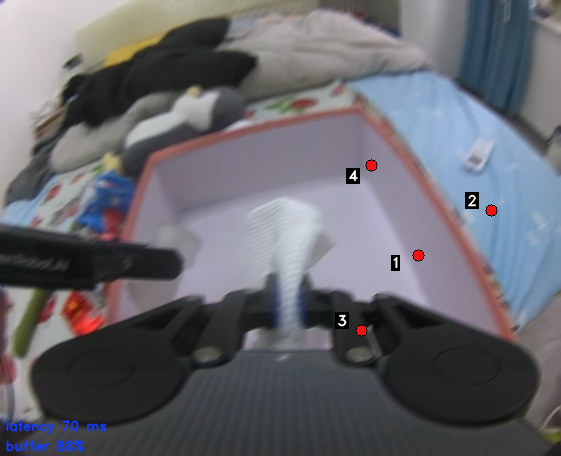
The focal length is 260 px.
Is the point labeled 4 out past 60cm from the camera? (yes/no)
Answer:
no
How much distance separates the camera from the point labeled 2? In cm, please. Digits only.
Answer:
31.6
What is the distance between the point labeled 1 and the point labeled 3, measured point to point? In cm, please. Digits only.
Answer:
23.6
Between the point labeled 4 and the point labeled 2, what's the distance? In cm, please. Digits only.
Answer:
21.4
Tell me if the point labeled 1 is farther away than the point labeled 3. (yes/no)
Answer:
yes
